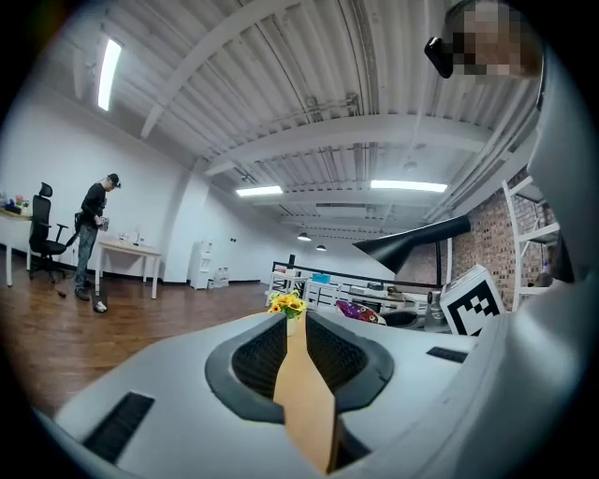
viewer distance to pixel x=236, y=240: 4.15 m
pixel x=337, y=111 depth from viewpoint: 1.40 m
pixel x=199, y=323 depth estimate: 1.46 m
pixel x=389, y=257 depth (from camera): 0.31 m
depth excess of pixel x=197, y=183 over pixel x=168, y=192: 0.42 m
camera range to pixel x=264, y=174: 3.14 m
